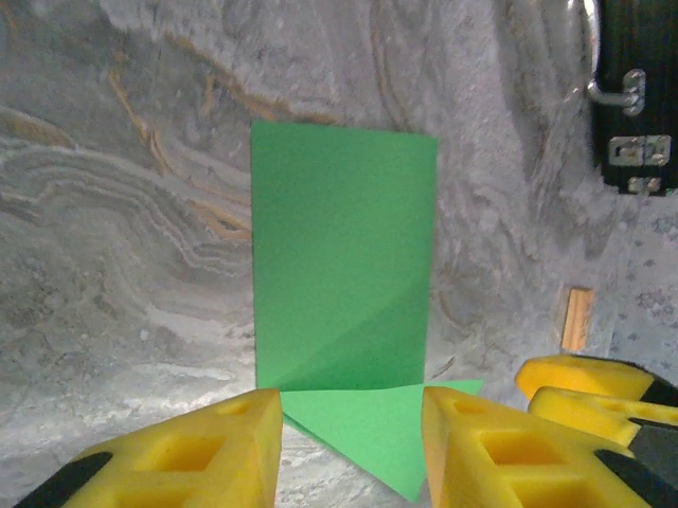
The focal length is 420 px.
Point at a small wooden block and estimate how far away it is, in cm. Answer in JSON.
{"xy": [580, 302], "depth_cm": 39.4}
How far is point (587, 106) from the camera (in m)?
0.345
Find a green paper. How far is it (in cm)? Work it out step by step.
Location: (344, 196)
Edges: (343, 128), (343, 388)
Apparent size = 388 - 128 = 260 px
Real size ≈ 10.9 cm
Distance from the camera = focal length · real size / apparent size = 420 · 10.9 / 260 = 17.6 cm
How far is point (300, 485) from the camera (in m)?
0.172
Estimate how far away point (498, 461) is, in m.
0.073
